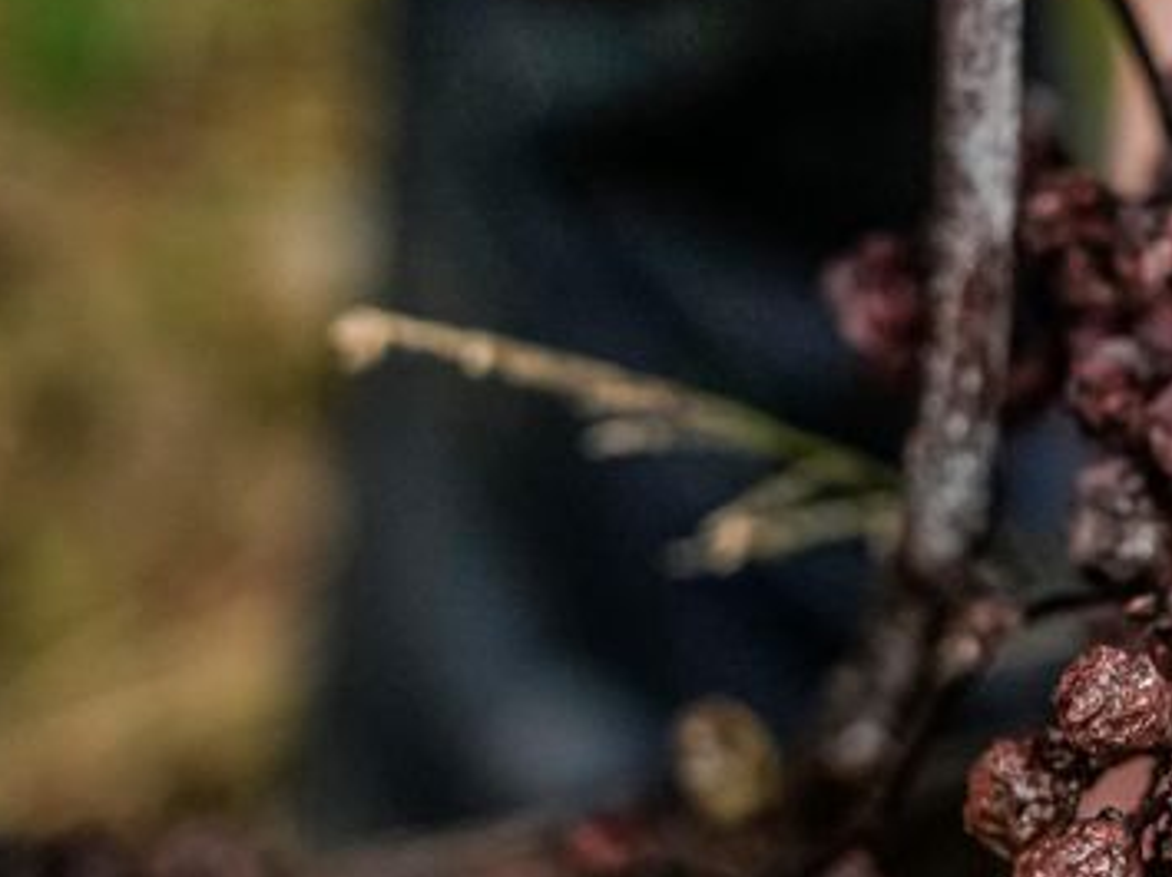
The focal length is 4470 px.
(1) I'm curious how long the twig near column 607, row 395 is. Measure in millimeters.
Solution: 45 mm, roughly.
